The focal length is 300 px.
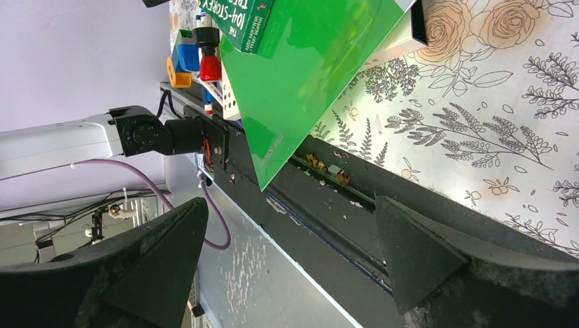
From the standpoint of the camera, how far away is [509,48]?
0.170m

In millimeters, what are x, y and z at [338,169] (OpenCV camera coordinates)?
(49, 2, 316)

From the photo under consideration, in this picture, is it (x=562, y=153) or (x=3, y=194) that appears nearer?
(x=562, y=153)

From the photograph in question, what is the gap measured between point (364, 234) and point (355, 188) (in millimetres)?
50

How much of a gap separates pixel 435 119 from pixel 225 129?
0.342 meters

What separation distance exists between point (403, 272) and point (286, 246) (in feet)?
0.924

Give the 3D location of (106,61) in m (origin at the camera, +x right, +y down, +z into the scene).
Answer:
(-0.429, -0.243, 0.674)

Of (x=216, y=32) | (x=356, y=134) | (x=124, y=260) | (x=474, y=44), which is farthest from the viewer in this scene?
(x=216, y=32)

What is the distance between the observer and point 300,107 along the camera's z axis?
275 millimetres

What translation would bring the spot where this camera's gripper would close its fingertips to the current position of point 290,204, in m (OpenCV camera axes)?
(-0.001, 0.028, 0.215)

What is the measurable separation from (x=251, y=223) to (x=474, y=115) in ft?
1.122

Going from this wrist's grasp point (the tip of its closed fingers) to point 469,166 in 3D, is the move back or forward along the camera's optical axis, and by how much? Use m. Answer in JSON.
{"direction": "forward", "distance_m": 0.047}

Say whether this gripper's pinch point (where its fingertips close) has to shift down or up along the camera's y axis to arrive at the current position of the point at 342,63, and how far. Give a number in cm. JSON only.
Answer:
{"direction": "up", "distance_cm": 9.8}

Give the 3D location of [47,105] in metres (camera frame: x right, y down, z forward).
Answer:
(-0.538, -0.136, 0.640)

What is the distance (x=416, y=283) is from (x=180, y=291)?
0.088 metres

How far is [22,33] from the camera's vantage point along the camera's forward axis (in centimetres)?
57.8

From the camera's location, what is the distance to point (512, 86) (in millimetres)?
171

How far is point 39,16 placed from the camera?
22.93 inches

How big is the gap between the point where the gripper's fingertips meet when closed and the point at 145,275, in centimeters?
7.6

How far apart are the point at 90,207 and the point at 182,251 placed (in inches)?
31.24

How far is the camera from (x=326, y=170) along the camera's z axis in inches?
13.03

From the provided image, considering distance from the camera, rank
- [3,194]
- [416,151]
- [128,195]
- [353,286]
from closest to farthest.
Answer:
[416,151] → [353,286] → [3,194] → [128,195]

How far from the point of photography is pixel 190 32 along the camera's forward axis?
1.699 ft

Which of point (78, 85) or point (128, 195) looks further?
point (128, 195)

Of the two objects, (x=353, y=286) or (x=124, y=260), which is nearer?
(x=124, y=260)

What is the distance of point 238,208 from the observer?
0.481 metres

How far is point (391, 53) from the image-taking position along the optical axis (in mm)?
218
